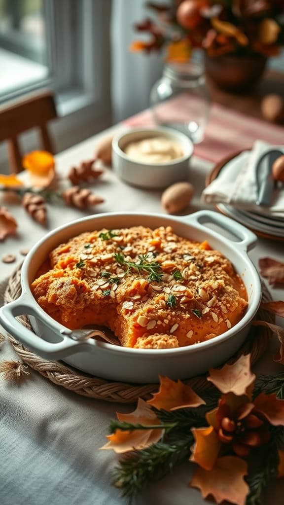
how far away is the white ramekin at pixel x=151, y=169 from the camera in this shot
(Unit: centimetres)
125.7 cm
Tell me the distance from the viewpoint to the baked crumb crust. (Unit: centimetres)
94.6 cm
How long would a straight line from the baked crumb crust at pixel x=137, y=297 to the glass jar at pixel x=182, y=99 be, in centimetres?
62.6 cm
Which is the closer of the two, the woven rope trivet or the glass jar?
The woven rope trivet
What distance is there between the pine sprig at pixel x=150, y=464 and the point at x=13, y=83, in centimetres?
122.2 cm
